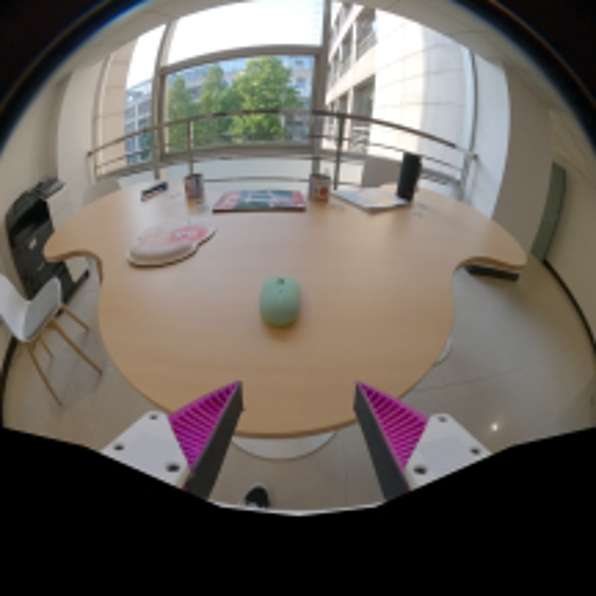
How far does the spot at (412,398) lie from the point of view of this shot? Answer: Estimated at 101.3 centimeters.
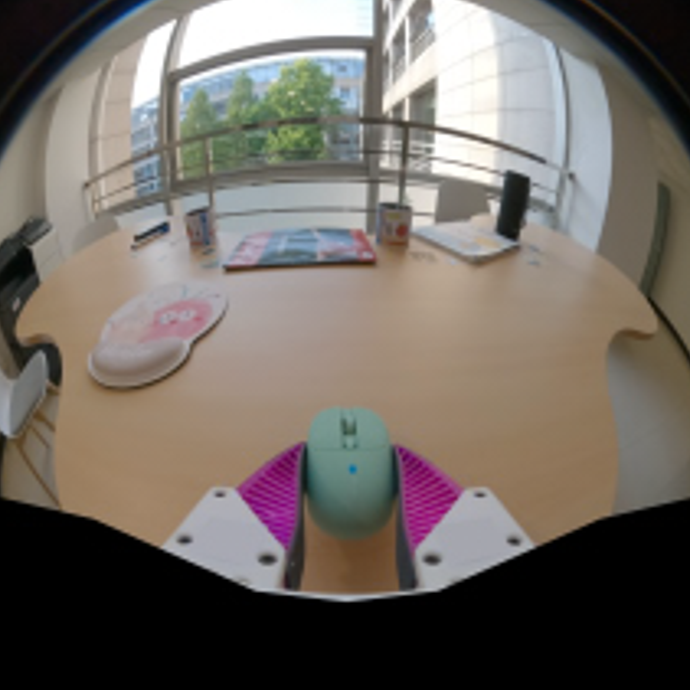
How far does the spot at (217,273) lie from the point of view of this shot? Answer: Estimated at 47.3 centimeters.
